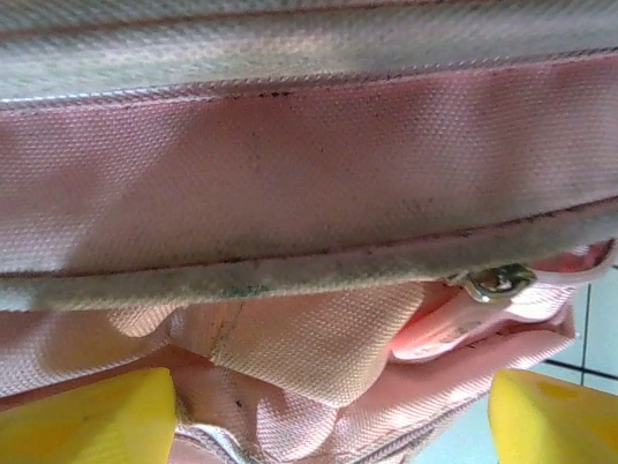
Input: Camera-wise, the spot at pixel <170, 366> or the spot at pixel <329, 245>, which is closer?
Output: The spot at pixel <329, 245>.
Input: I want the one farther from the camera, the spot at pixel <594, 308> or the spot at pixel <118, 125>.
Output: The spot at pixel <594, 308>.
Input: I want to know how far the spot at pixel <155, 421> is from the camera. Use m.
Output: 0.085 m.
